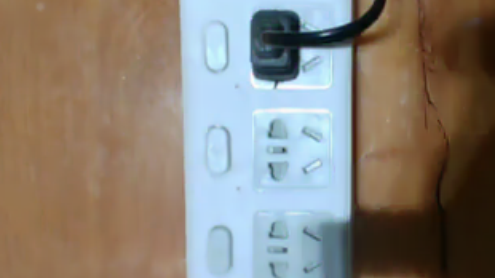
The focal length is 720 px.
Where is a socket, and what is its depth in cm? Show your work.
Pixel: (289, 131)
Opposite edges: (254, 149), (331, 149)
Size in pixels = 331 - 254 = 77 px
Real size ≈ 3.1 cm
Depth = focal length · real size / size in pixels = 720 · 3.1 / 77 = 29.0 cm
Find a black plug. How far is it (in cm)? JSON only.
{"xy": [275, 59], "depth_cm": 28.4}
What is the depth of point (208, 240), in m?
0.297
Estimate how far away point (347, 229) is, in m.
0.296
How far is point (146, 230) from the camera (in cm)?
33.1
